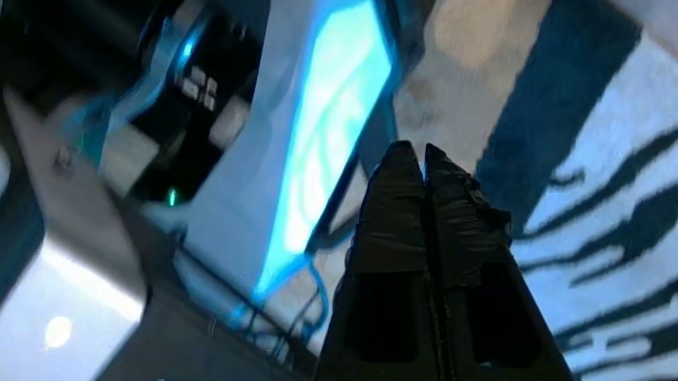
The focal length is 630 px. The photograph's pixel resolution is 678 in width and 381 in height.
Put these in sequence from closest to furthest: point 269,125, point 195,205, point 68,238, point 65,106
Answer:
point 68,238
point 65,106
point 269,125
point 195,205

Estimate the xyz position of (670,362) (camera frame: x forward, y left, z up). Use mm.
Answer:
(831, -456, -236)

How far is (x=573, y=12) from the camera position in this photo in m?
0.57

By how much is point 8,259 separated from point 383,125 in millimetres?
276

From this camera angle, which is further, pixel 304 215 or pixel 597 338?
pixel 597 338

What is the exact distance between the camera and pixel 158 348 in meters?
0.29

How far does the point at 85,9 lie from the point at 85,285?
1.095 feet

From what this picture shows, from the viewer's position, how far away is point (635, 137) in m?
0.63

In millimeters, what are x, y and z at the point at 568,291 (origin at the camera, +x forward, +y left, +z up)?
(819, -308, -135)

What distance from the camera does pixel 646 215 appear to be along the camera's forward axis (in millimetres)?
687

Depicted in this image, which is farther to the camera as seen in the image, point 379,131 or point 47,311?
point 379,131

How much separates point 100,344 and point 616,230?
613mm

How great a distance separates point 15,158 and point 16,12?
1.080ft

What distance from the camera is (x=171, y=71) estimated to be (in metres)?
0.55

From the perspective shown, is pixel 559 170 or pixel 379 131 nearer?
pixel 379 131

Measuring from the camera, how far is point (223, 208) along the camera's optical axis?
0.57 m

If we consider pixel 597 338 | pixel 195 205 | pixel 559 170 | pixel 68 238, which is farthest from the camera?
pixel 597 338

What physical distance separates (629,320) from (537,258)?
0.15 m

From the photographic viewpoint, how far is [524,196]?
0.74 meters

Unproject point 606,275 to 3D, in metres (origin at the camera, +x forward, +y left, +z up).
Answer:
(0.771, -0.338, -0.108)

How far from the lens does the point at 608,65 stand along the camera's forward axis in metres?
0.59

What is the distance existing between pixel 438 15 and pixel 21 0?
38.0 cm

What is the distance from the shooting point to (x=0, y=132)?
0.945ft
